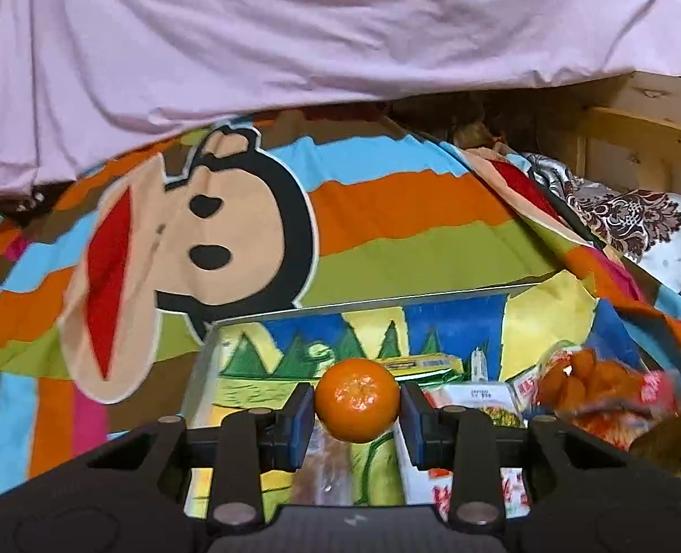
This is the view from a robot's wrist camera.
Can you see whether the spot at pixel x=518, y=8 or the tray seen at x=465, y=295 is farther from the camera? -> the spot at pixel x=518, y=8
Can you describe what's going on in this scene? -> A black gripper is holding a round fruit above a shallow box with a colourful painted inside and several packets in it. Behind it lies a striped, multicoloured blanket with a big cartoon face on it. A pale pink cloth hangs across the top, and some bare wood shows on the right.
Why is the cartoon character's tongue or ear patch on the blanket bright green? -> It isn't green; that patch is red.
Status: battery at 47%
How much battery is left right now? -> The battery is at 47%.
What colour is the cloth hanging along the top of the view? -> The cloth along the top is a pale pinkish lilac.
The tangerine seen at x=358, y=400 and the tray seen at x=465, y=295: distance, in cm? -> approx. 24.4 cm
